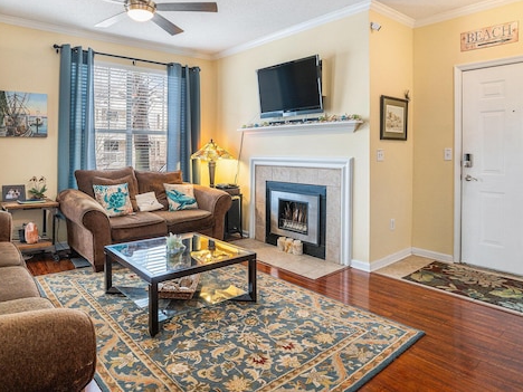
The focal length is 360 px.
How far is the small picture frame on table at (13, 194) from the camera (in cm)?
390.0
